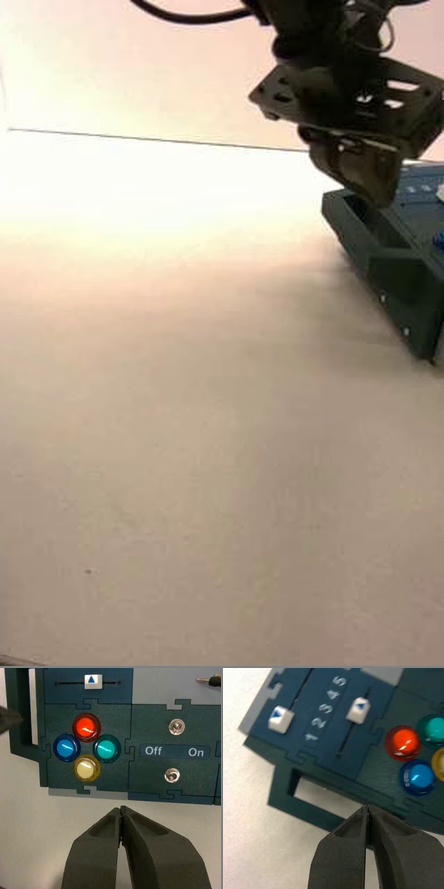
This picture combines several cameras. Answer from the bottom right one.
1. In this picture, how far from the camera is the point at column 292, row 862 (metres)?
Roughly 0.246 metres.
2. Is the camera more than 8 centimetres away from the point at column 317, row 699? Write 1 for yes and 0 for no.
1
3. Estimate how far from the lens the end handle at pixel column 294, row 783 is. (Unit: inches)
I'd estimate 7.3 inches.
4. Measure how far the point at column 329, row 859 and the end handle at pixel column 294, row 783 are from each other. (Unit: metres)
My estimate is 0.122 metres.
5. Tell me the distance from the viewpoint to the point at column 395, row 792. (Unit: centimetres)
That's 16.8 centimetres.
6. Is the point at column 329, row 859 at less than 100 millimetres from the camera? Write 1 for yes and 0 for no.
1
